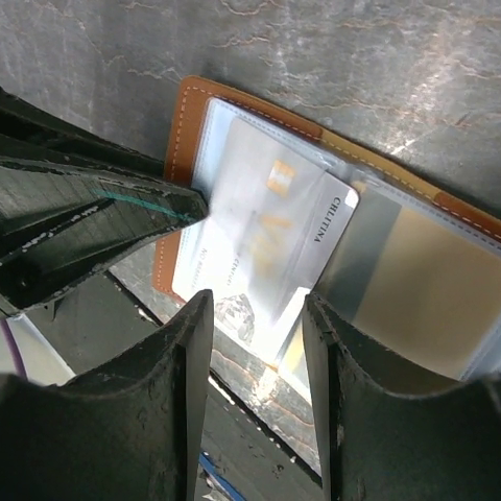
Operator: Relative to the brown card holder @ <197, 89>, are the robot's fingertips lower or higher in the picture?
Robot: Lower.
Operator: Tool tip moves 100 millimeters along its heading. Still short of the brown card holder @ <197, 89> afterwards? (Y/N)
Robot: N.
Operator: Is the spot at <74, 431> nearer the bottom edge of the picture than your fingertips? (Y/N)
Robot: Y.
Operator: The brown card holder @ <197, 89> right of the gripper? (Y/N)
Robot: N.
